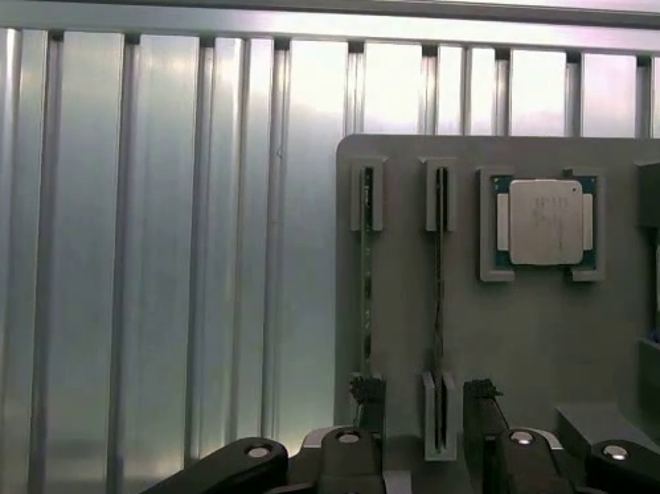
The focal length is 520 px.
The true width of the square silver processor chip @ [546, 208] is 3.7 cm.
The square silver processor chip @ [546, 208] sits 26.1 cm from the camera.
